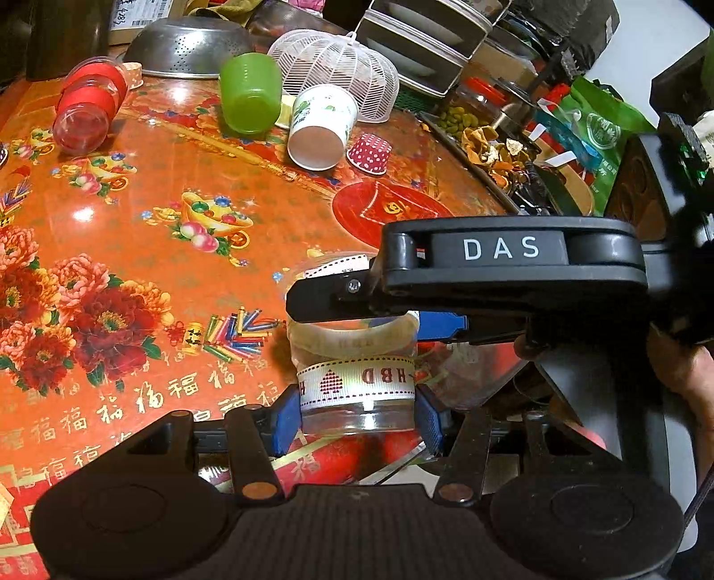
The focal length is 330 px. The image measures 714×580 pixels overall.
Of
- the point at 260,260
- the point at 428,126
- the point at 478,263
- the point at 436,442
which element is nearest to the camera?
the point at 478,263

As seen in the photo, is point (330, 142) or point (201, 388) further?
point (330, 142)

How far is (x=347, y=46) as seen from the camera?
0.36m

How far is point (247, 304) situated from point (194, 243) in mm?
59

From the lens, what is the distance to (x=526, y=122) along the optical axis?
0.53m

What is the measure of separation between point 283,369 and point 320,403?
58mm

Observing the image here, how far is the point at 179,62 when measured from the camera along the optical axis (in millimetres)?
302

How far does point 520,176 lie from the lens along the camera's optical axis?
0.47m

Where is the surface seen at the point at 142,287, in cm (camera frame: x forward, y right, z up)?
(16.6, -12.6, 1.6)

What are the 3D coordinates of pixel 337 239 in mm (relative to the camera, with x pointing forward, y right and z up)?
(260, -15, 60)

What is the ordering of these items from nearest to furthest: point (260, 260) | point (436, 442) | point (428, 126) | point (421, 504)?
point (421, 504)
point (436, 442)
point (260, 260)
point (428, 126)

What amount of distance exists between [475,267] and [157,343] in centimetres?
15.8

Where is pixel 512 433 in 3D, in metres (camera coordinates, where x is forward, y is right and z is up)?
(0.091, 0.049, -0.037)

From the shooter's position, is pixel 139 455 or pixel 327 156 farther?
pixel 327 156

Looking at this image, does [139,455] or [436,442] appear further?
[436,442]

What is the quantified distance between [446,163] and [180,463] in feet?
1.73

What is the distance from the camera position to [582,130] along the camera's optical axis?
68.7 centimetres

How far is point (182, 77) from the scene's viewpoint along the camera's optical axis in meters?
0.31

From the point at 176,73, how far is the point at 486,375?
20.33 inches

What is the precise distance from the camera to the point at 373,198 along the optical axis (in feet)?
1.04

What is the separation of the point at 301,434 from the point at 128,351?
4.06 inches

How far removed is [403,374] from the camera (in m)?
0.14

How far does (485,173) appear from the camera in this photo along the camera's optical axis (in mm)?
484
